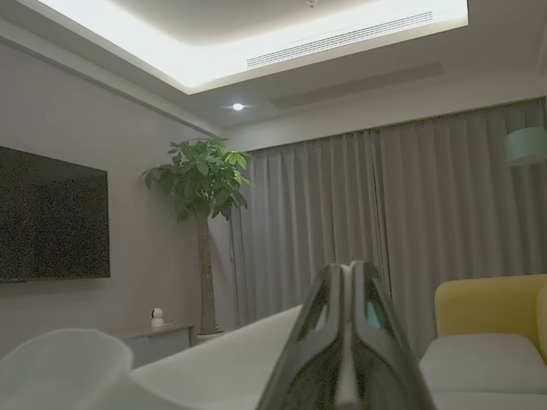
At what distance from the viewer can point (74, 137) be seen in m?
3.027

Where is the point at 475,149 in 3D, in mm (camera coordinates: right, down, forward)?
(1652, -470, 3295)

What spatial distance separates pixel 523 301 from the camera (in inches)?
86.92

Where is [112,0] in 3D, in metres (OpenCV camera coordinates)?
(-0.979, -1.262, 2.896)

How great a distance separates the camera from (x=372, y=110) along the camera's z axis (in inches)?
146.31

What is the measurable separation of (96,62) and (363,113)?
207.7 centimetres

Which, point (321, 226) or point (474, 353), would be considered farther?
point (321, 226)

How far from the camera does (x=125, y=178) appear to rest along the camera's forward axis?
3.315 m

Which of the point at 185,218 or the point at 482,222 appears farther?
the point at 185,218

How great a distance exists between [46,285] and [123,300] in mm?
545

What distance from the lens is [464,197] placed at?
326.7 centimetres

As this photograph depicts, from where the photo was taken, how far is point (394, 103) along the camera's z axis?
3622mm

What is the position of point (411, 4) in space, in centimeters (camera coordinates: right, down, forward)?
(90.5, -131.6, 276.1)

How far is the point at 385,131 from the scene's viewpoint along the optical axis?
3.681m

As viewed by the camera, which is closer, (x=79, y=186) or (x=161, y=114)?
(x=79, y=186)

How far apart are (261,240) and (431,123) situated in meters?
1.894

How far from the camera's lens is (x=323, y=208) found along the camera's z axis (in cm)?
384.7

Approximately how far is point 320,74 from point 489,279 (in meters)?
2.061

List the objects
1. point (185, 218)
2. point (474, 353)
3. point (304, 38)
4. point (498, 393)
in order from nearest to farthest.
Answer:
point (498, 393) < point (474, 353) < point (304, 38) < point (185, 218)

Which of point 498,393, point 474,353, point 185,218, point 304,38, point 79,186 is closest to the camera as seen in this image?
point 498,393

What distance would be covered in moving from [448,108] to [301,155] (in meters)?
1.384

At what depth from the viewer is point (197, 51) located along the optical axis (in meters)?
3.452

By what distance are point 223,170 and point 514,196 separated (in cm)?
232.5
